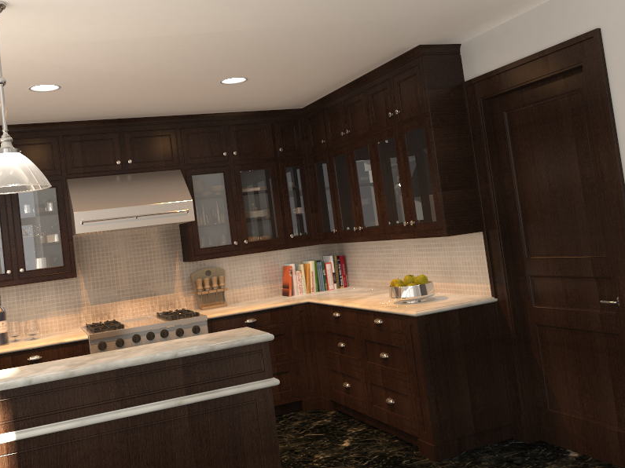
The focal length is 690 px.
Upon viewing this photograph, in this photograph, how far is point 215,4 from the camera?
3.15 metres

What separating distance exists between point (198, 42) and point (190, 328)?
251cm

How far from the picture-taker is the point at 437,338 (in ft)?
14.5

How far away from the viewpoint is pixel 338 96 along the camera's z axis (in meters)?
5.63

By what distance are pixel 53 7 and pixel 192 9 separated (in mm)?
629

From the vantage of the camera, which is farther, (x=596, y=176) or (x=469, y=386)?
(x=469, y=386)

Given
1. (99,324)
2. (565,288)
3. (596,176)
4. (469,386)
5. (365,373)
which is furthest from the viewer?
(99,324)

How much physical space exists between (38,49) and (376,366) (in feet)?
9.93

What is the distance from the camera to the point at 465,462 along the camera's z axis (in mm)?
4302

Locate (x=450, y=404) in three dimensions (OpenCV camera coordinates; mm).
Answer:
(856, 1052, 4446)

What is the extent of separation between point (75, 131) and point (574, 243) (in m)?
3.80

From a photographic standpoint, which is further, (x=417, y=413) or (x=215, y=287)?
(x=215, y=287)

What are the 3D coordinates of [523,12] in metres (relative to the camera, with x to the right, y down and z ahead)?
(1.23, -1.29, 4.01)

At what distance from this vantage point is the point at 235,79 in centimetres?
476

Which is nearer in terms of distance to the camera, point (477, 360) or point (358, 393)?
point (477, 360)

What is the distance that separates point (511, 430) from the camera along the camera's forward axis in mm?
4627

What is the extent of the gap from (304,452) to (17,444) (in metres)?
2.61

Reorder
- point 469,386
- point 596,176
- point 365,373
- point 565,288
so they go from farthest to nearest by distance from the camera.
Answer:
point 365,373
point 469,386
point 565,288
point 596,176

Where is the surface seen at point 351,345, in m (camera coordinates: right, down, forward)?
(0.29, 0.84, 5.31)

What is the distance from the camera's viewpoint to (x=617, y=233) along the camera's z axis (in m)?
3.64

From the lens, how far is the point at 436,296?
5007 mm

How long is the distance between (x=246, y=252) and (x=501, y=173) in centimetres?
241

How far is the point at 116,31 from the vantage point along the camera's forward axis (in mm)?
3354
